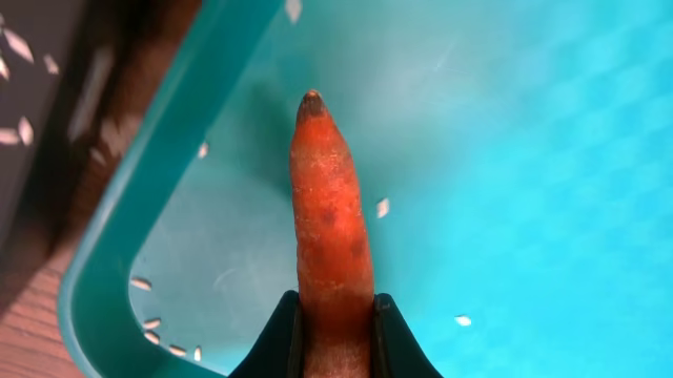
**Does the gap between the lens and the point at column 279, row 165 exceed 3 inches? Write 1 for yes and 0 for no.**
1

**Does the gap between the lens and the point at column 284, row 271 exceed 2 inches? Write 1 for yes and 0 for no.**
1

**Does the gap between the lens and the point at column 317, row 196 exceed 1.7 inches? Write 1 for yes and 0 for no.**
1

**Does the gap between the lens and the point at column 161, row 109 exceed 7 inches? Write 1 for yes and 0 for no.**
0

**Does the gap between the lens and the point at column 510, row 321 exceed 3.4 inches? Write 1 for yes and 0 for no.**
1

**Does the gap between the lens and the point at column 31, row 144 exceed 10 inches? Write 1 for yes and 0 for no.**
0

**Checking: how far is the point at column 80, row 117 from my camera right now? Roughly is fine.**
About 4 inches.

